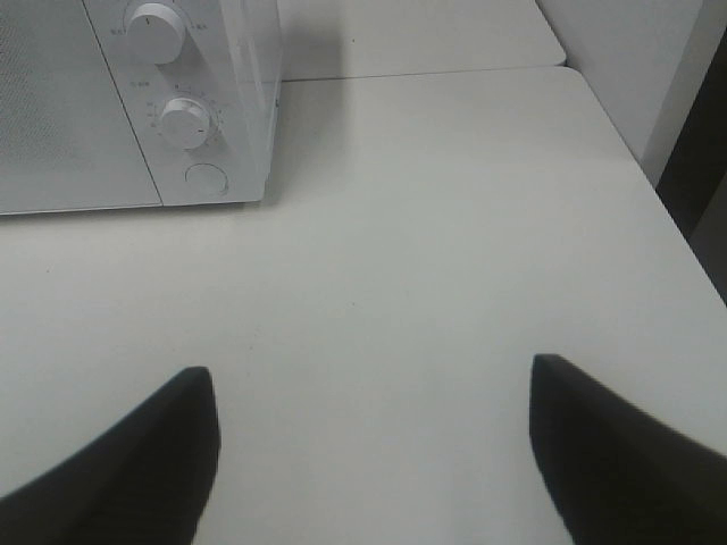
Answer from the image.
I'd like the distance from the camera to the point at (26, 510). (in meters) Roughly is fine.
0.07 m.
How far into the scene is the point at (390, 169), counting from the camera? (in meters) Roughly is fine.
0.57 m.
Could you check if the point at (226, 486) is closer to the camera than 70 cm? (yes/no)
Yes.
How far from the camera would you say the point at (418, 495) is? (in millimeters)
350 mm.
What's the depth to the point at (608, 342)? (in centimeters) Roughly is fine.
42 cm.
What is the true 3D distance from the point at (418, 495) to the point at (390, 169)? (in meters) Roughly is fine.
0.32 m.
